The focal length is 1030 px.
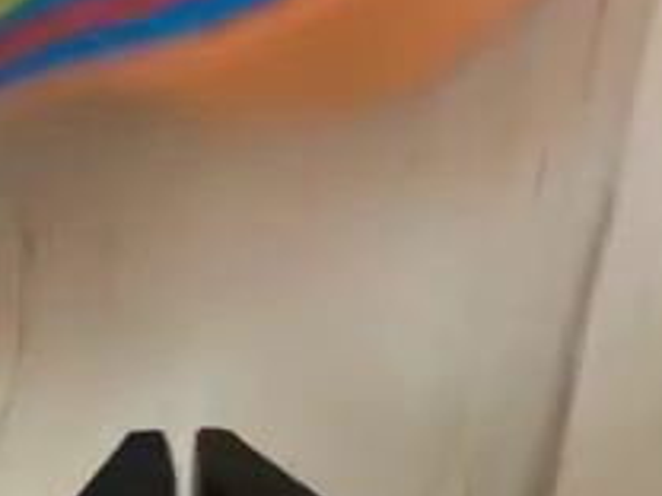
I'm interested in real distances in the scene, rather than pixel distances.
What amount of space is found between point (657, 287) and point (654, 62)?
26 mm

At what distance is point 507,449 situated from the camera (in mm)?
132

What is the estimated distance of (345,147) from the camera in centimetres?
14.0

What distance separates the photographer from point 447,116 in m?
0.137

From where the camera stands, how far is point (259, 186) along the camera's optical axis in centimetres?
14.2

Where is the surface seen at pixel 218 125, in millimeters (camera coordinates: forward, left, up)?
(144, 16, 17)

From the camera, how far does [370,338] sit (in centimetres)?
13.7

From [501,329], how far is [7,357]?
71mm

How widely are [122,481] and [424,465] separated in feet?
0.181

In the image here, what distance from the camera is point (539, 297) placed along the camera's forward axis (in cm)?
13.2

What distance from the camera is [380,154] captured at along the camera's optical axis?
0.453 ft

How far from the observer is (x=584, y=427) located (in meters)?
0.130

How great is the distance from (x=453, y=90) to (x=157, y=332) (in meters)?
0.051

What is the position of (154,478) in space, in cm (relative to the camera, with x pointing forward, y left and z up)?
(9.0, 1.6, -2.0)

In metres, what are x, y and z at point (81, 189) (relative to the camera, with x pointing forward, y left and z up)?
(0.149, 0.037, 0.009)

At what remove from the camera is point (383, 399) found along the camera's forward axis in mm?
136
